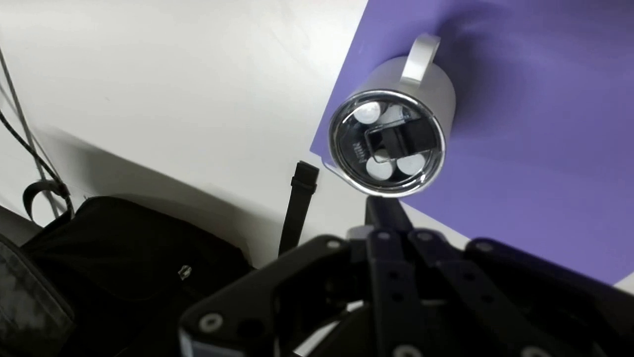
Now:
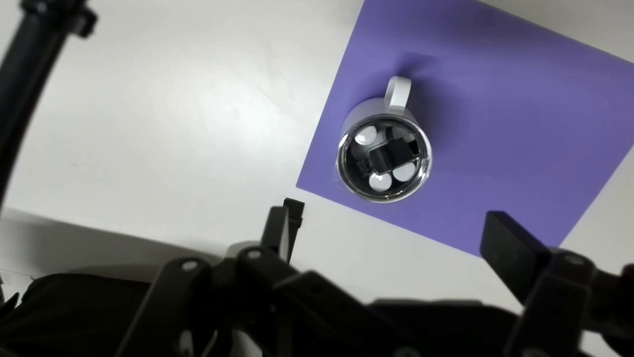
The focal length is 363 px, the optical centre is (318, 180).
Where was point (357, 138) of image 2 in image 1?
[356, 114]
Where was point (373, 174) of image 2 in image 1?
[372, 160]
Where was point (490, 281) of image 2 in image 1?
hidden
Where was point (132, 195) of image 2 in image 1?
[157, 135]
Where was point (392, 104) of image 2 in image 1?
[404, 75]
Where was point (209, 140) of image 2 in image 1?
[223, 89]
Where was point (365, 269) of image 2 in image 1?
hidden
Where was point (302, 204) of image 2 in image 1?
[316, 170]
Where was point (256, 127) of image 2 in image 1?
[270, 79]
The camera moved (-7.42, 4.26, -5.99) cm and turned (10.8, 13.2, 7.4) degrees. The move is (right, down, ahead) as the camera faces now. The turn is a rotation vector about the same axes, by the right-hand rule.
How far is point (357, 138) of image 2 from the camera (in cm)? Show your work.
Match in image 1: (356, 114)
Lens distortion: small
Without the rotation = (356, 114) rotated by (-10.8, -13.2, -7.4) degrees = (268, 184)
Parallax in x = 268 - 357 = -89 px
Pixels from centre = 268 - 318 = -50 px
Depth = (focal length * move right - pixels from centre * move ahead) / parallax = (363 * (-7.42) - (-50) * (-5.99)) / (-89) = (-2693.46 - 299.5) / (-89) = -2992.96 / (-89) = 33.6 cm
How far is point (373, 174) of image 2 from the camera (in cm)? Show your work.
Match in image 1: (372, 160)
Lens distortion: small
Without the rotation = (372, 160) rotated by (-10.8, -13.2, -7.4) degrees = (289, 227)
Parallax in x = 289 - 373 = -84 px
Pixels from centre = 289 - 318 = -29 px
Depth = (focal length * move right - pixels from centre * move ahead) / parallax = (363 * (-7.42) - (-29) * (-5.99)) / (-84) = (-2693.46 - 173.71) / (-84) = -2867.17 / (-84) = 34.1 cm
